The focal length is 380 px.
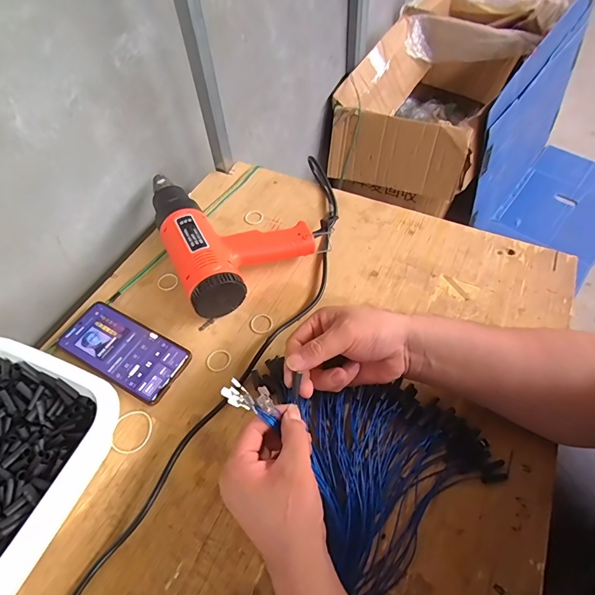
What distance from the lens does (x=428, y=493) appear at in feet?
1.247

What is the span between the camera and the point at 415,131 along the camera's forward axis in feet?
3.934

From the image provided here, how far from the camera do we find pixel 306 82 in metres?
1.106

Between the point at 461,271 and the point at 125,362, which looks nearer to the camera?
the point at 125,362

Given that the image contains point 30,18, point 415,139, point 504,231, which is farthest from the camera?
point 504,231

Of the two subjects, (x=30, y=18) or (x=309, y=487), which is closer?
(x=309, y=487)

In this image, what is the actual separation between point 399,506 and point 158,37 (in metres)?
0.728

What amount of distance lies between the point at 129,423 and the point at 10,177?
32.5cm

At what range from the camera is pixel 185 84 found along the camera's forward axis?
0.673 meters

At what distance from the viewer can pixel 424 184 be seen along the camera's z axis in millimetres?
1267

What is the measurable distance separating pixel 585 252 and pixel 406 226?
4.343 ft

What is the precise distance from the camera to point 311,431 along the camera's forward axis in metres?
0.416

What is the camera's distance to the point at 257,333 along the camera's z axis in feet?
1.629

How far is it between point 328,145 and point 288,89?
30.1 cm

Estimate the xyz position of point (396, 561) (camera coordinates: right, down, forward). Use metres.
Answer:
(0.091, 0.243, 0.354)

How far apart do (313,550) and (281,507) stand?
0.132 feet

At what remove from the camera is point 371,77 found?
1.427 meters

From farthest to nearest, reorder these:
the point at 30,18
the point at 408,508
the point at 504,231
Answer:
the point at 504,231 > the point at 30,18 > the point at 408,508

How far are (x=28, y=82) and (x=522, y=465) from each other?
691 millimetres

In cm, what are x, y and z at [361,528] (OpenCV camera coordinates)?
(6.0, 21.5, 35.7)

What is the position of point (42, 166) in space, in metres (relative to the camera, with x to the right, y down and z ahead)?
(-0.323, -0.166, 0.485)

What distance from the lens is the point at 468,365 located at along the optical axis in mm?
378

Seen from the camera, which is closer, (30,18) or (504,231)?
(30,18)
